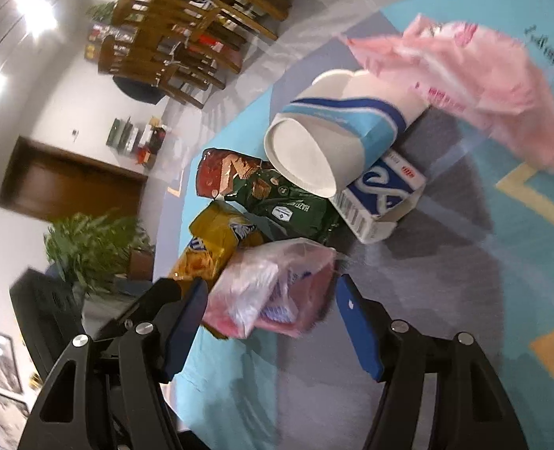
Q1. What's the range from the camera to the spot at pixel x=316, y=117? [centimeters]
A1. approx. 12.2 cm

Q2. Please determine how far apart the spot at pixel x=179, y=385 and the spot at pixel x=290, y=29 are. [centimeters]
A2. approx. 149.6 cm

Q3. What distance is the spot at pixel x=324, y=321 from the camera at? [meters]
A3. approx. 0.168 m

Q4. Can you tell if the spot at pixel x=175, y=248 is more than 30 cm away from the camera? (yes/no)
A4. yes

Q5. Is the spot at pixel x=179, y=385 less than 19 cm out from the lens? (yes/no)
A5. no

